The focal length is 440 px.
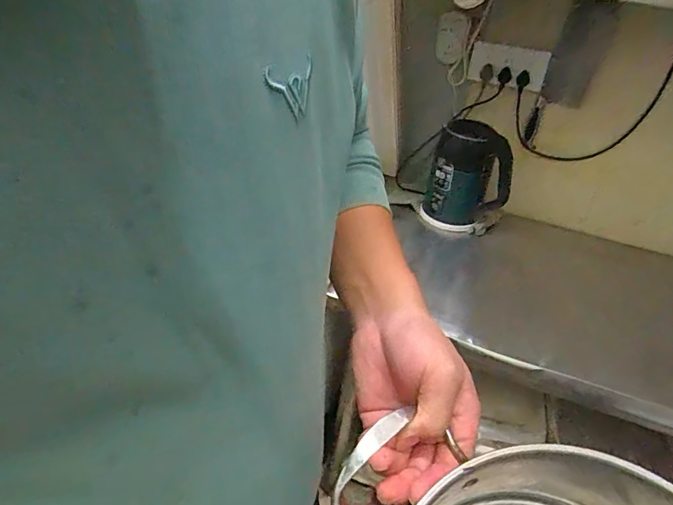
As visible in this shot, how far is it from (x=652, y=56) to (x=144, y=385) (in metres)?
1.198

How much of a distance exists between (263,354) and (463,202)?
3.208ft

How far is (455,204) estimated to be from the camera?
1.141m

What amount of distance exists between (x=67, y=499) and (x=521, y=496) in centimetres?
30.0

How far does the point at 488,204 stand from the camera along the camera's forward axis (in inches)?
42.84

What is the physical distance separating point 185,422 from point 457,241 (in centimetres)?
102.4

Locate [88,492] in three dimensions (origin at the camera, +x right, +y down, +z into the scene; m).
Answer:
(-0.112, 0.109, 0.208)

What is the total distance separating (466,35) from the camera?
1097mm

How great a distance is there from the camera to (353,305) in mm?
354

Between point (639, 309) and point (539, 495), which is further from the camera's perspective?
point (639, 309)

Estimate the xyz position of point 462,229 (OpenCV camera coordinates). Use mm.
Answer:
(333, -59, 1145)

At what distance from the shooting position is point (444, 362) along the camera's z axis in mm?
280

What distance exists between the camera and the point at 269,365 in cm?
25.3

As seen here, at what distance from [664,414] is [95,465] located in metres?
0.903

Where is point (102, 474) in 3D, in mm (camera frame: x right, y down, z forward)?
(-107, 102, 210)

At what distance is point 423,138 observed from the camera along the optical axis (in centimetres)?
120.6

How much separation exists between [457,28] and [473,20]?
0.045 metres

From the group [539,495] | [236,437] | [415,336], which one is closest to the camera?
[236,437]

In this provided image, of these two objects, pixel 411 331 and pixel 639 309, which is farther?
pixel 639 309

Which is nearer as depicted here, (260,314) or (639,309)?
(260,314)

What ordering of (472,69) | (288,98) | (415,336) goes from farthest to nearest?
(472,69) → (415,336) → (288,98)

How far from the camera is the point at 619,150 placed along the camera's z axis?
104.3cm

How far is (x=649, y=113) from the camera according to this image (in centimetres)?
98.8
